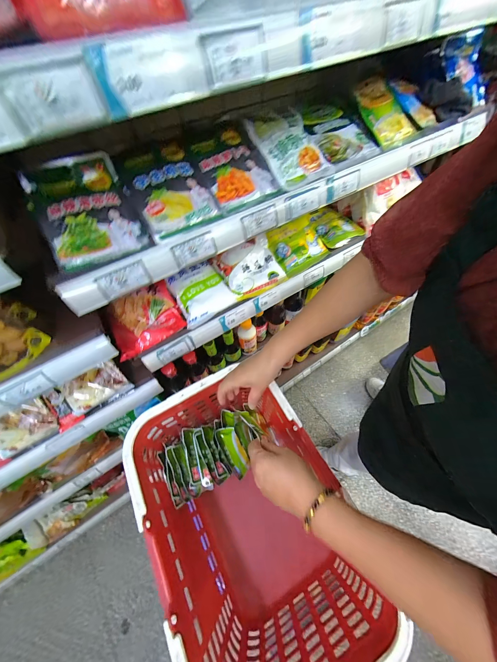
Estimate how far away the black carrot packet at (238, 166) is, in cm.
36.8
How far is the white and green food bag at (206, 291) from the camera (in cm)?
51.2
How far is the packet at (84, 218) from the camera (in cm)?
30.8
